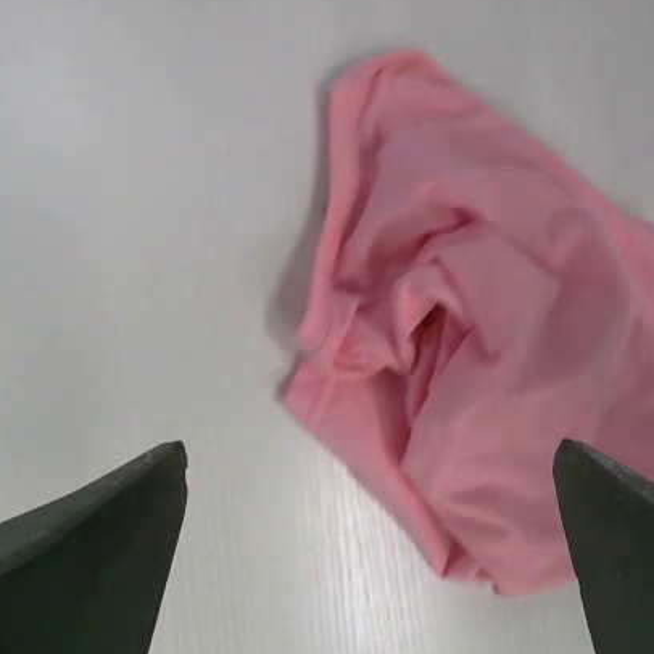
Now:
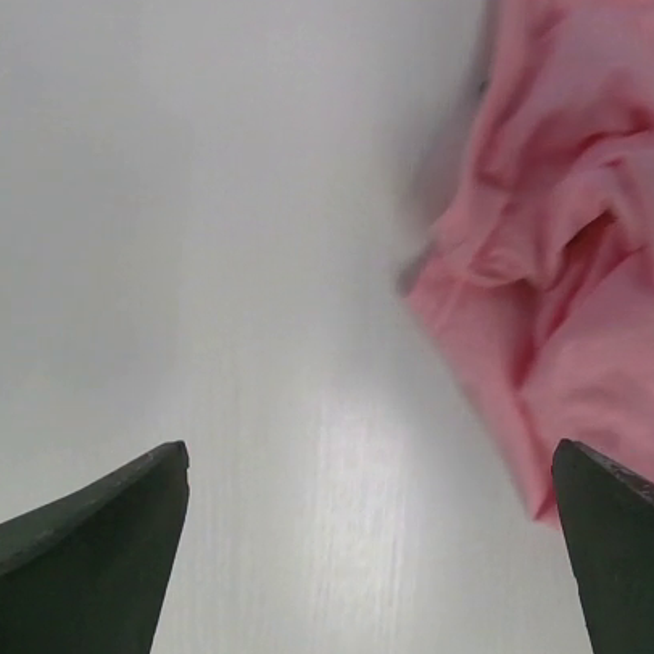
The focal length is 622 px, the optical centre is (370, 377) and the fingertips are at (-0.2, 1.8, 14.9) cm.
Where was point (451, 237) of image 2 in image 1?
[314, 343]
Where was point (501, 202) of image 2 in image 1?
[355, 303]
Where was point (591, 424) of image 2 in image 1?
[471, 484]
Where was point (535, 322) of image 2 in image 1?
[405, 403]
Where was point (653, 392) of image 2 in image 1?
[521, 448]
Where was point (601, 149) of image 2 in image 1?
[433, 245]
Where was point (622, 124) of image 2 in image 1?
[448, 222]
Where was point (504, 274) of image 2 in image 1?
[368, 366]
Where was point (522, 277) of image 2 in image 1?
[384, 367]
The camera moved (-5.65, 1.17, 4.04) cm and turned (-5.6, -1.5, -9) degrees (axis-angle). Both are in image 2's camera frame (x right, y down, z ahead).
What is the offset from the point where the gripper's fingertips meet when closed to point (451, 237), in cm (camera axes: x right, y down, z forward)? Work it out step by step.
Same point in image 1: (314, 343)
Lens distortion: small
Corrected for the turn = (314, 343) rotated by (5.6, 1.5, 9) degrees = (341, 275)
Parallax in x = 341 - 451 = -110 px
Pixels from centre = 341 - 370 = -29 px
Depth = (focal length × move right - pixels from centre × move ahead) / parallax = (622 × (-5.65) - (-29) × 4.04) / (-110) = (-3514.3 - (-117.16)) / (-110) = -3397.14 / (-110) = 30.9 cm
Right of the camera = (x - centre x) × depth / focal length = (451 - 370) × 30.9 / 622 = 4.0 cm
Down from the camera = (y - centre y) × depth / focal length = (237 - 377) × 30.9 / 622 = -7.0 cm
From the fingertips = (right, down, depth) - fingertips = (4.0, -7.0, 30.9) - (-0.2, 1.8, 14.9) = (4.2, -8.8, 16.0) cm
If I closed now, would that point be between the fingertips? no
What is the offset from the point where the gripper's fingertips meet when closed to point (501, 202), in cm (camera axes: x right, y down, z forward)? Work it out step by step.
Same point in image 1: (355, 303)
Lens distortion: small
Corrected for the turn = (355, 303) rotated by (5.6, 1.5, 9) degrees = (388, 240)
Parallax in x = 388 - 501 = -113 px
Pixels from centre = 388 - 370 = 18 px
Depth = (focal length × move right - pixels from centre × move ahead) / parallax = (622 × (-5.65) - 18 × 4.04) / (-113) = (-3514.3 - 72.72) / (-113) = -3587.02 / (-113) = 31.7 cm
Right of the camera = (x - centre x) × depth / focal length = (501 - 370) × 31.7 / 622 = 6.7 cm
Down from the camera = (y - centre y) × depth / focal length = (202 - 377) × 31.7 / 622 = -8.9 cm
From the fingertips = (right, down, depth) - fingertips = (6.7, -8.9, 31.7) - (-0.2, 1.8, 14.9) = (6.9, -10.7, 16.8) cm
If I closed now, would that point be between the fingertips? no
